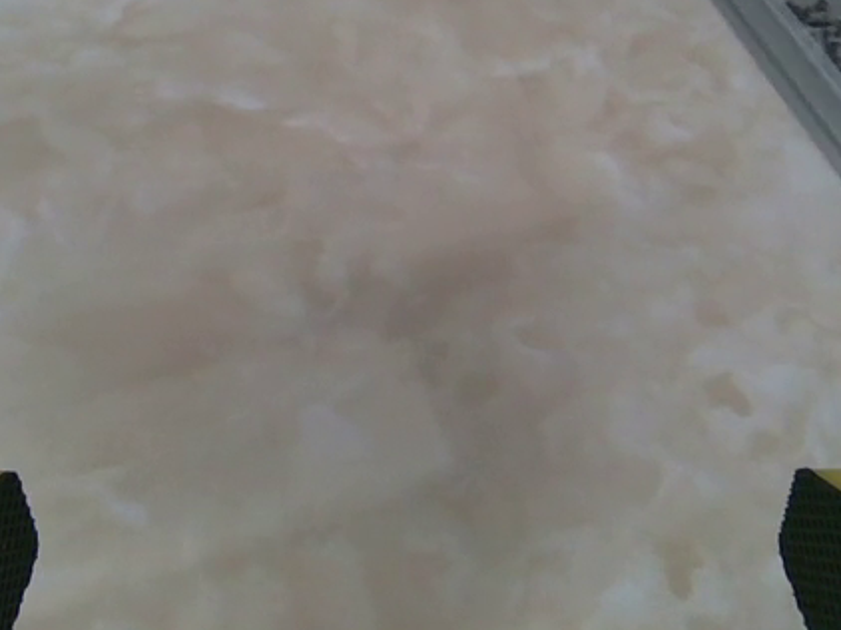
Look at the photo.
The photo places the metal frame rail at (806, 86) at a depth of 28.4 cm.
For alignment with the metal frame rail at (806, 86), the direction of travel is right.
